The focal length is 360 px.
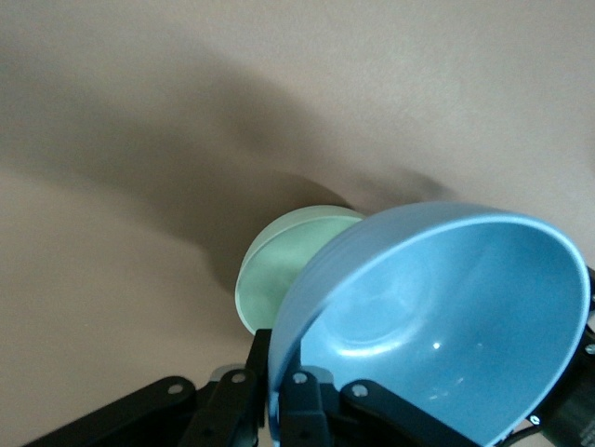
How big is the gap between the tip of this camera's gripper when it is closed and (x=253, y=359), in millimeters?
34

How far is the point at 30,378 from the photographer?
1.133 feet

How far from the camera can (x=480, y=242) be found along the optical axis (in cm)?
16.3

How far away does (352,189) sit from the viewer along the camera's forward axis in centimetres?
29.8

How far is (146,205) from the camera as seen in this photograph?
0.899 feet

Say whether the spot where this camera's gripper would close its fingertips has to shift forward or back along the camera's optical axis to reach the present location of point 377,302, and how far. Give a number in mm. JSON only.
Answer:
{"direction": "forward", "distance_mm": 22}

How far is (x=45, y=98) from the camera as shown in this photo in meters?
0.225

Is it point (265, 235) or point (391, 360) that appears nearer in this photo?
point (391, 360)

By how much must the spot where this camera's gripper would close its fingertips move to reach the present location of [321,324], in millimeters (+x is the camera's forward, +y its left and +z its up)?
(20, -21, 13)

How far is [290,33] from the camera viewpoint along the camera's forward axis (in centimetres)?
23.0

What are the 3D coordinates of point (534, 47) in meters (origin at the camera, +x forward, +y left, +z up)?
(0.262, -0.171, 0.132)

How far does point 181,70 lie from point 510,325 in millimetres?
235

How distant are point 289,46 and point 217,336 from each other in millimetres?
271

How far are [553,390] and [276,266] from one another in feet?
0.643

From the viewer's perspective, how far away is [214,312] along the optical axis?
342 millimetres

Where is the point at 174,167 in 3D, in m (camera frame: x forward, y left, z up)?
(0.262, 0.092, 0.044)

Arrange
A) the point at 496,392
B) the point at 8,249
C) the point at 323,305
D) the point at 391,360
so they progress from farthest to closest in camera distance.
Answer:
the point at 8,249, the point at 391,360, the point at 496,392, the point at 323,305

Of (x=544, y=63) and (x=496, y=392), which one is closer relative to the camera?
(x=496, y=392)

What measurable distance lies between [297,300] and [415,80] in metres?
0.206

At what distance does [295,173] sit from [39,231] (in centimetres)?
19.9

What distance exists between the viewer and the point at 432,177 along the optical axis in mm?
305

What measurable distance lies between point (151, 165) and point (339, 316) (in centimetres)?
17.3

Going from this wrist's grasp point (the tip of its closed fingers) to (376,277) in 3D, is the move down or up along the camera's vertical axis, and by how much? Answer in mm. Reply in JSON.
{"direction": "up", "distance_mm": 37}

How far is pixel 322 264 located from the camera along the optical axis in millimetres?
128

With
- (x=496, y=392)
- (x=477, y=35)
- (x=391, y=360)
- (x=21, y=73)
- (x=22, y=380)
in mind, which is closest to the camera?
(x=496, y=392)

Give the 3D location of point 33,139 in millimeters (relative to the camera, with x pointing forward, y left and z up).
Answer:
(236, 177, 58)

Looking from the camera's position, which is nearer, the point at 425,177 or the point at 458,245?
the point at 458,245
